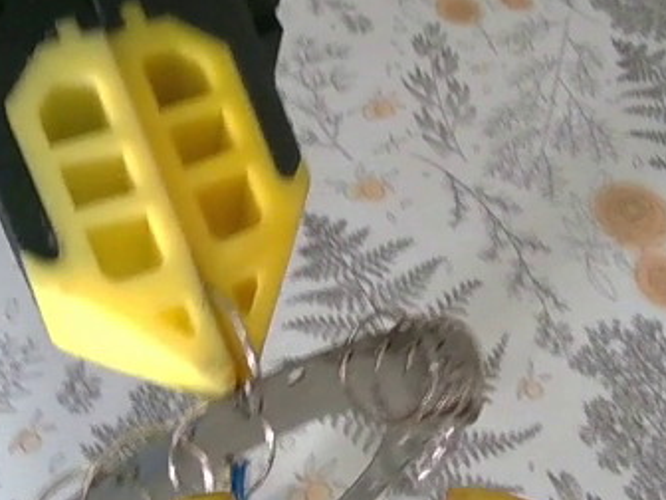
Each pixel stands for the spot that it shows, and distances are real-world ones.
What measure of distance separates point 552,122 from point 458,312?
13.9cm

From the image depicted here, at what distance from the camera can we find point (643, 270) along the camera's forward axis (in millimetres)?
362

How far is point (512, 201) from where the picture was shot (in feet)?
1.26

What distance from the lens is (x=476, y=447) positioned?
0.31 metres

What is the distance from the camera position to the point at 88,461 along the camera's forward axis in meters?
0.30

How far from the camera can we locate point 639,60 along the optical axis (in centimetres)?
45.5

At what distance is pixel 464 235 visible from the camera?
372 mm

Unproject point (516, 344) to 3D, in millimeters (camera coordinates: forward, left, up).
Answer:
(337, -80, -41)

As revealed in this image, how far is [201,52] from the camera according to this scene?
0.13 metres

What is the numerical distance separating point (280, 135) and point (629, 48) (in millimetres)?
389

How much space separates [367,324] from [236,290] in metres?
0.21

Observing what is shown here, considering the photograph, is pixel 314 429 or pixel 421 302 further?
pixel 421 302

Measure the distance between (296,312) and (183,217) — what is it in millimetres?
217

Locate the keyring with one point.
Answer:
(377, 389)

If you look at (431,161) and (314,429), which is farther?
(431,161)

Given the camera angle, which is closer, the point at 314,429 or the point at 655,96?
the point at 314,429

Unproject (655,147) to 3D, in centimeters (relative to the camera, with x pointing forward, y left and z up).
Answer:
(41.2, -17.2, 5.5)

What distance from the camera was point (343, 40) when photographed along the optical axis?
1.494ft
